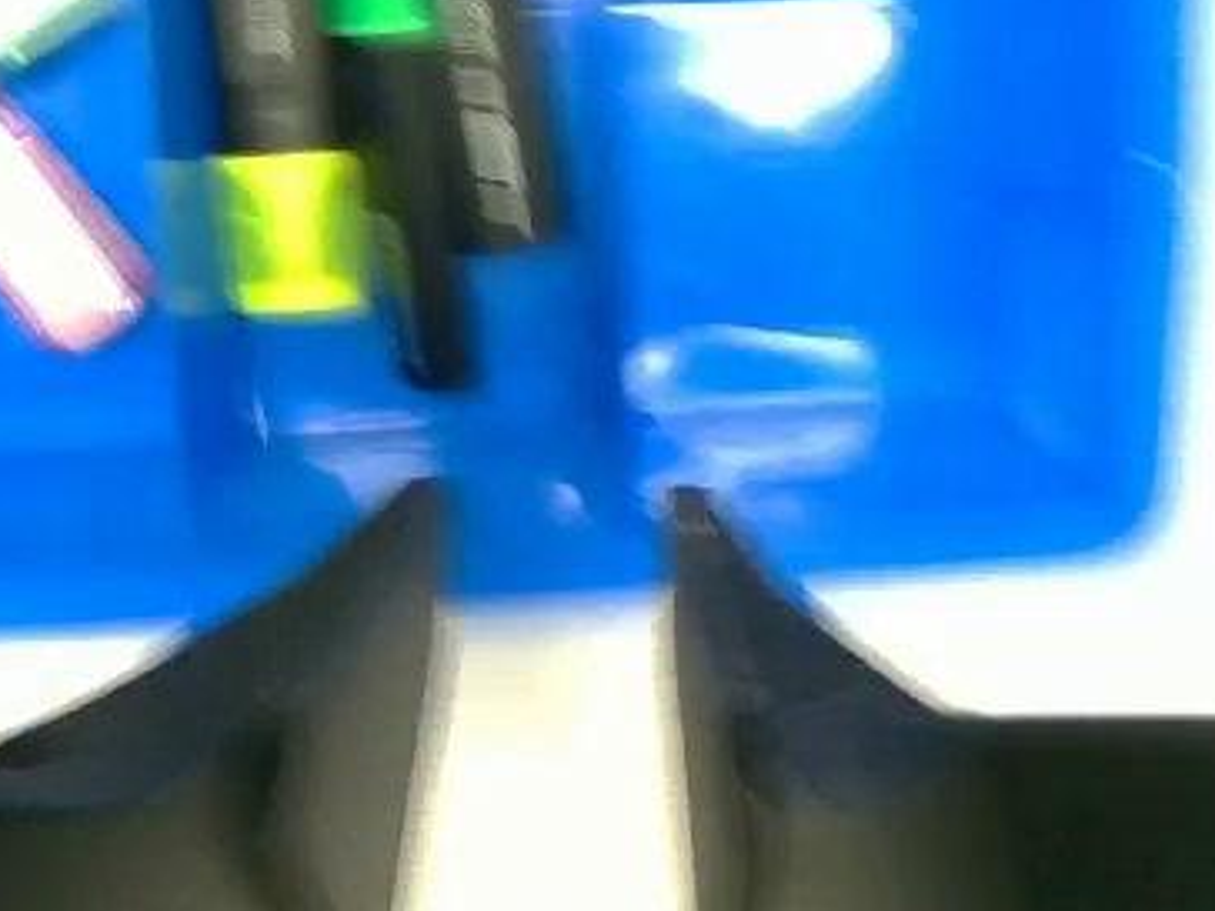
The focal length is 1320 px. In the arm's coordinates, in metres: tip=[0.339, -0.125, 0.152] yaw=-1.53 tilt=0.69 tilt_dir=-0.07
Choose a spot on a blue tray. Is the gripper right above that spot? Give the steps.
Blue tray: pixel (1166, 51)
Going straight down, the gripper lands at: (521, 313)
Gap right in the image ≈ 0.105 m
Gap up in the image ≈ 0.053 m
Image right, in the arm's axes = (cos(yaw), sin(yaw)) = (cos(-1.53), sin(-1.53)) = (0.041, -0.999)
Image up, in the arm's axes = (-sin(yaw), cos(yaw)) = (0.999, 0.041)
Move = gap right × image right + gap up × image up = 0.105 × (0.041, -0.999) + 0.053 × (0.999, 0.041) = (0.057, -0.103) m
Target = tip + move = (0.339, -0.125) + (0.057, -0.103) = (0.396, -0.228) m
Length of the move = √(0.057² + (-0.103)²) = 0.118 m
Lined up (within 0.02 m)? 0.118 ≥ 0.02, so no
